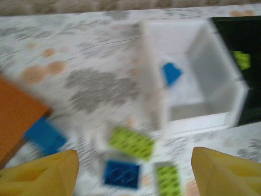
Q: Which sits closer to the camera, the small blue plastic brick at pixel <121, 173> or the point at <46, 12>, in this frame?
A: small blue plastic brick at pixel <121, 173>
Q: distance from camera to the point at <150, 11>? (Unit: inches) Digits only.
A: 15.1
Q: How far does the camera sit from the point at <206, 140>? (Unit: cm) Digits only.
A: 25.9
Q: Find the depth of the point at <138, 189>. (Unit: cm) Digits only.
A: 20.0
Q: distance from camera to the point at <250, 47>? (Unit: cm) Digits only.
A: 31.7
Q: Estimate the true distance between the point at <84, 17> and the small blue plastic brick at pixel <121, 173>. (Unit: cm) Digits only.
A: 32.5
